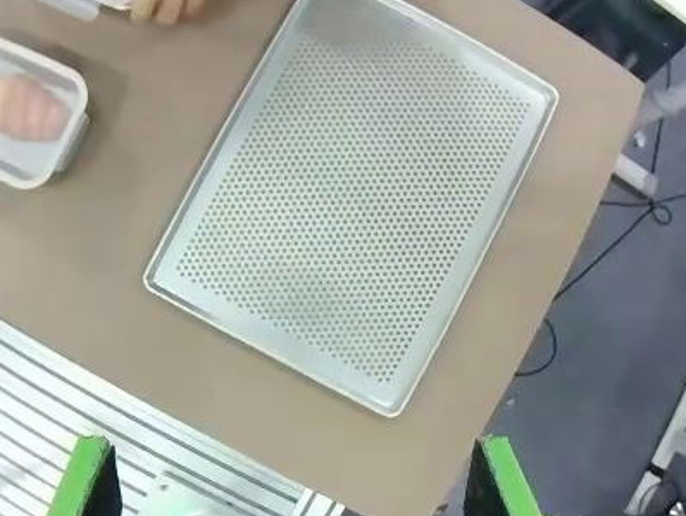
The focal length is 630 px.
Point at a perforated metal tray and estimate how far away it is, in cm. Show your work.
Location: (359, 187)
Edges: (227, 120), (483, 258)
Apparent span = sqrt((483 - 227)^2 + (258 - 120)^2) = 291 px
True span ≈ 30.8 cm
Depth = focal length * true span / apparent span = 630 * 30.8 / 291 = 66.7 cm
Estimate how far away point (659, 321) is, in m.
1.516
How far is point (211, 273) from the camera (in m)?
0.654
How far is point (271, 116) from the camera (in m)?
0.649
